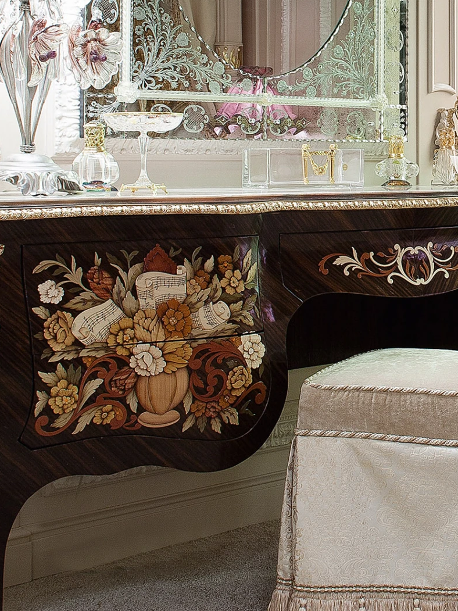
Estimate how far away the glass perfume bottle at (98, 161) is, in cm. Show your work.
Endpoints: (85, 124), (109, 191)
Physical span ≈ 15.4 cm
Span in pixels = √((109 - 85)² + (191 - 124)²) = 71 px
Focal length ≈ 1070 px
Depth = focal length · physical span / span in pixels = 1070 · 15.4 / 71 = 232.1 cm
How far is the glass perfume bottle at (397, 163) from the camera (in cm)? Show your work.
Endpoints: (397, 134), (397, 187)
Physical span ≈ 15.5 cm
Span in pixels = 187 - 134 = 53 px
Depth = focal length · physical span / span in pixels = 1070 · 15.5 / 53 = 312.9 cm
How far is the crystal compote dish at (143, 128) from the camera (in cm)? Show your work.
Endpoints: (142, 111), (143, 192)
Physical span ≈ 18.6 cm
Span in pixels = √((143 - 142)² + (192 - 111)²) = 81 px
Depth = focal length · physical span / span in pixels = 1070 · 18.6 / 81 = 245.7 cm
